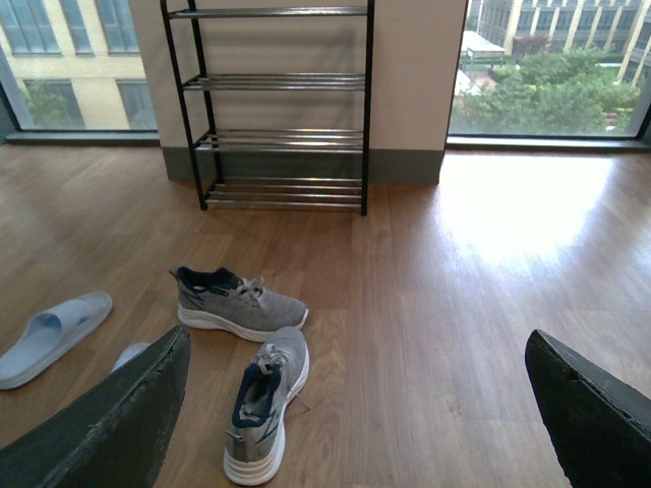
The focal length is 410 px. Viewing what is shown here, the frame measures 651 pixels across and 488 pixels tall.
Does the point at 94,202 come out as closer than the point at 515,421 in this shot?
No

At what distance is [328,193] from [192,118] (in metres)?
0.48

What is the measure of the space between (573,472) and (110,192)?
1.49m

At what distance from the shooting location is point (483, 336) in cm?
80.3

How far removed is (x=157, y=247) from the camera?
3.482 ft

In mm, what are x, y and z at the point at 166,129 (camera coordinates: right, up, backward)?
(-519, 388, -1313)

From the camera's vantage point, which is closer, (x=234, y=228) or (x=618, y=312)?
(x=618, y=312)

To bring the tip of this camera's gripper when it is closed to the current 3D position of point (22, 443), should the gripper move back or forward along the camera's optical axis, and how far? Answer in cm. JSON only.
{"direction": "back", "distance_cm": 3.9}

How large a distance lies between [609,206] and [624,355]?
69.3 centimetres

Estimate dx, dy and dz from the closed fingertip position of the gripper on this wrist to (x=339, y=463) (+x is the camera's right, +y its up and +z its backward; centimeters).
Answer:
(1.2, -29.2, -49.0)

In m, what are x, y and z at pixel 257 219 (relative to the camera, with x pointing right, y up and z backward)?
(-0.199, 0.087, -1.189)

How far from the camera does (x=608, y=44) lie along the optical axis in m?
1.46

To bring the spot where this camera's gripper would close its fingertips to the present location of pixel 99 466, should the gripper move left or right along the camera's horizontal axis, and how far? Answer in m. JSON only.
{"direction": "left", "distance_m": 0.045}

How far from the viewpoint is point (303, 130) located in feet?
4.08

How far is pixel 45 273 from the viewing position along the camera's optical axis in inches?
37.95

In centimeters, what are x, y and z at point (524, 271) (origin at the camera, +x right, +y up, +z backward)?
(48.6, -5.7, -98.6)

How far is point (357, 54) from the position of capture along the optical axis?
1101 millimetres

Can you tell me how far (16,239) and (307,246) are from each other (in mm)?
795

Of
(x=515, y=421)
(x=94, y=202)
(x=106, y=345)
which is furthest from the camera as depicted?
(x=94, y=202)

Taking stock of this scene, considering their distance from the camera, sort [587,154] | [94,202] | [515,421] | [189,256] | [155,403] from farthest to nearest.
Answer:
1. [587,154]
2. [94,202]
3. [189,256]
4. [515,421]
5. [155,403]

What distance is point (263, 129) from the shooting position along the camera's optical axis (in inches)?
49.51

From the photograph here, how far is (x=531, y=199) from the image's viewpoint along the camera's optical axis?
1307 millimetres

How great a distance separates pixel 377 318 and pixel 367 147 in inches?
21.30

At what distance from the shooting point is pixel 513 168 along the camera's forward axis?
1.52 metres

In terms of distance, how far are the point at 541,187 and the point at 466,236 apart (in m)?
0.47

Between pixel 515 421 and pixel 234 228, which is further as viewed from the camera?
pixel 234 228

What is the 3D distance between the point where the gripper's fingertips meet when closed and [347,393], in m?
0.63
